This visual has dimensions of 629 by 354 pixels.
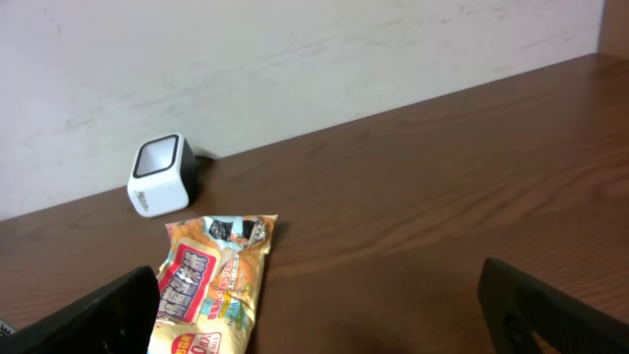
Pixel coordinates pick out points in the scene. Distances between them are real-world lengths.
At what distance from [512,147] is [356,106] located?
0.883 feet

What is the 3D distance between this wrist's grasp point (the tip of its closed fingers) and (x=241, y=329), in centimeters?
19.7

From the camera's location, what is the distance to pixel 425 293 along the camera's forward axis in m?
0.262

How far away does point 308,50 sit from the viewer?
1.747 ft

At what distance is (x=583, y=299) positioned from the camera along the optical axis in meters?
0.224

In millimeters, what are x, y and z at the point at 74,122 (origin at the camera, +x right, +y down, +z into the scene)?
(-428, -96, 570)

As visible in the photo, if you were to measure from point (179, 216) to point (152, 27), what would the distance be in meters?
0.304

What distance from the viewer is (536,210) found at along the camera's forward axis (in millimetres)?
301

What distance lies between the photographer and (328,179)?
1.470 feet

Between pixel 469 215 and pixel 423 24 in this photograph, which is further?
pixel 423 24

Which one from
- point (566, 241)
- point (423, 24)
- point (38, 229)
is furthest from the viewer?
point (38, 229)

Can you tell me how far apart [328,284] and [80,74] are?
0.542 metres

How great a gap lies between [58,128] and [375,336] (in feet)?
2.111

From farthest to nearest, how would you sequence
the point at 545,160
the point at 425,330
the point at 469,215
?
1. the point at 545,160
2. the point at 469,215
3. the point at 425,330

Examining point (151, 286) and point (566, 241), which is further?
point (566, 241)

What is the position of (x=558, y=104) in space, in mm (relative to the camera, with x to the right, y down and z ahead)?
(352, -101, 450)

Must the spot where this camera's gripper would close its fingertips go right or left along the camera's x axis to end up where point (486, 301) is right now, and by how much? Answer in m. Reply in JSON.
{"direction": "right", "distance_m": 0.050}

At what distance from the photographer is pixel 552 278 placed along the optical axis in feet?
0.794

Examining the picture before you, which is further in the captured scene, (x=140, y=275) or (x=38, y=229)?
(x=38, y=229)

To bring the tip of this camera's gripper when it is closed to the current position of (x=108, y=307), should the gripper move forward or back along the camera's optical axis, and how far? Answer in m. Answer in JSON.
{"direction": "back", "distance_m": 0.021}

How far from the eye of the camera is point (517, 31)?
537 millimetres

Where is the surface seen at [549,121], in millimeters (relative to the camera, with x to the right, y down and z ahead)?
(317, -72, 420)

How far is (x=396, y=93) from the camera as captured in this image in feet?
1.894

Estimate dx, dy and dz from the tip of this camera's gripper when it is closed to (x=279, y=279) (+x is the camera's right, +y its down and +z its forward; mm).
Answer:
(-32, 69, 224)

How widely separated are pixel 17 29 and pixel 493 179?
0.717 metres

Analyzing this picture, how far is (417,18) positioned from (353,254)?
1.350ft

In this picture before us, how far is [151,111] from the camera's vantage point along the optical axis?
22.38 inches
